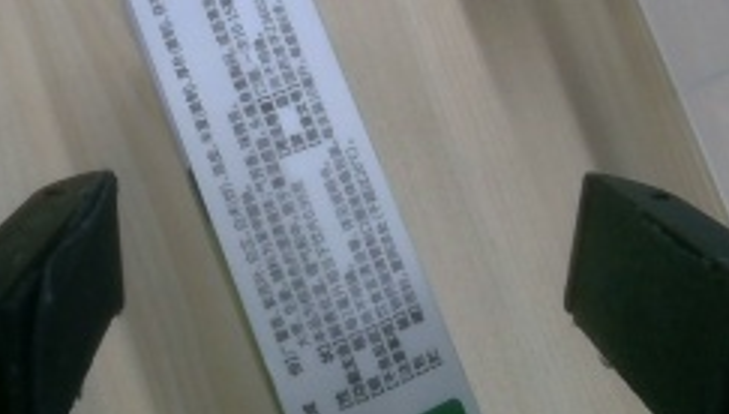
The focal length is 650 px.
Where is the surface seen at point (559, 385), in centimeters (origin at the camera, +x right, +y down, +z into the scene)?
(5.6, 5.2, 20.2)

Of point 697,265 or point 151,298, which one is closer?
point 697,265

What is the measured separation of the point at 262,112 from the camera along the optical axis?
92mm

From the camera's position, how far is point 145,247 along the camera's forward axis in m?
0.178

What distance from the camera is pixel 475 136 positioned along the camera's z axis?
20.1 centimetres

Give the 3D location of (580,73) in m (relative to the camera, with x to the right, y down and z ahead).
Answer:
(0.066, -0.042, 0.210)

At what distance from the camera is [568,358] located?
0.667ft

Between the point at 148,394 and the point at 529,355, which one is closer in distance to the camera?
the point at 148,394

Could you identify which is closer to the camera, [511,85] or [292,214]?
[292,214]

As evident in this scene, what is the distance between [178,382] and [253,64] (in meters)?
0.116

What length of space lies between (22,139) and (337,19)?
0.098 metres

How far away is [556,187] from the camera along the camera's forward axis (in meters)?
0.206

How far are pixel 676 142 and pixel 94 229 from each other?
188 millimetres

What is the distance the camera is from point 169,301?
7.03 inches

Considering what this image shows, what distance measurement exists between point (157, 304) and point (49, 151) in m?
0.053

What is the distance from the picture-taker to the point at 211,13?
9.1 cm

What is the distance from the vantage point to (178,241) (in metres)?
0.180

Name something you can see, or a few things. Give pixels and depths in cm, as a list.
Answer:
- carton [295,211]: 9.3 cm
